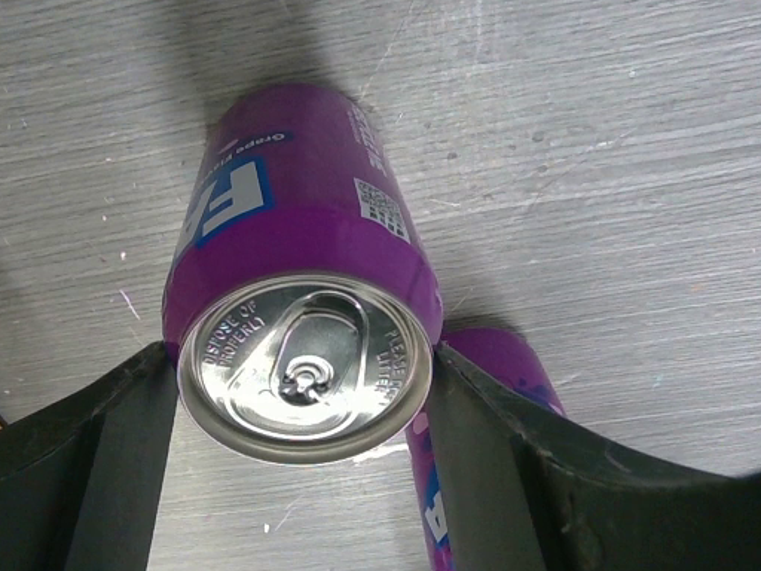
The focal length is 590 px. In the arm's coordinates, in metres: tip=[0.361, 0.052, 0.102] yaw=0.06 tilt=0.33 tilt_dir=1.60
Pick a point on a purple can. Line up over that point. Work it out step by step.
Purple can: pixel (295, 219)
Spot straight below the gripper: (300, 354)
Offset right in the picture ≈ 0.000 m
Offset up in the picture ≈ 0.042 m
Picture right, in the arm's axes = (cos(yaw), sin(yaw)) = (cos(0.06), sin(0.06)) = (0.998, 0.060)
Picture up, in the arm's axes = (-sin(yaw), cos(yaw)) = (-0.060, 0.998)
Move = offset right × picture right + offset up × picture up = 0.000 × (0.998, 0.060) + 0.042 × (-0.060, 0.998) = (-0.003, 0.042) m
Goal = tip + move = (0.361, 0.052) + (-0.003, 0.042) = (0.358, 0.094) m
Length of the move = √((-0.003)² + 0.042²) = 0.042 m
Already lined up (within 0.02 m)? 0.042 ≥ 0.02, so no
